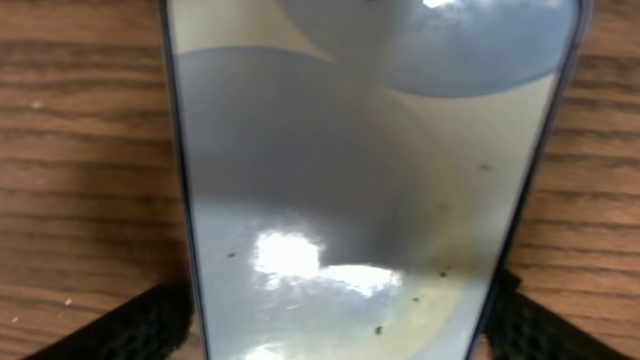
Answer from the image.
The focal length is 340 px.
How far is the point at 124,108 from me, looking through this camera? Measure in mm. 75 millimetres
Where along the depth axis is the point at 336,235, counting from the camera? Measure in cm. 7.7 centimetres
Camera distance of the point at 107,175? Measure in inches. 3.2 inches
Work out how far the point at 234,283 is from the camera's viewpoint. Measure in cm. 8.4 centimetres
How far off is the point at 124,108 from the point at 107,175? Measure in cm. 1.8 centimetres
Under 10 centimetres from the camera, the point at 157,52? yes
